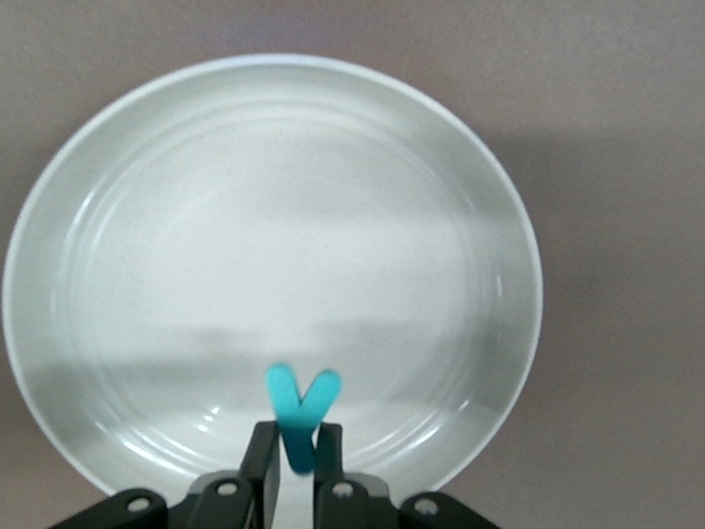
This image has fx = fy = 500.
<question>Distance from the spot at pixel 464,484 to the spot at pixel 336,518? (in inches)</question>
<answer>about 6.5 in</answer>
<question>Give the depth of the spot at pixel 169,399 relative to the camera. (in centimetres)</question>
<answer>about 20.5 cm</answer>
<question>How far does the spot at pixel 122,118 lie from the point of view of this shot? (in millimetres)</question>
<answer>about 155 mm</answer>
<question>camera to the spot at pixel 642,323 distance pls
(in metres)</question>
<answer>about 0.235 m</answer>
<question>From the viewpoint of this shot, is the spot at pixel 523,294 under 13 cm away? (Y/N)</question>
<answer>N</answer>
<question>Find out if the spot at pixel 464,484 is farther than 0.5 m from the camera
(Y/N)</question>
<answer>N</answer>
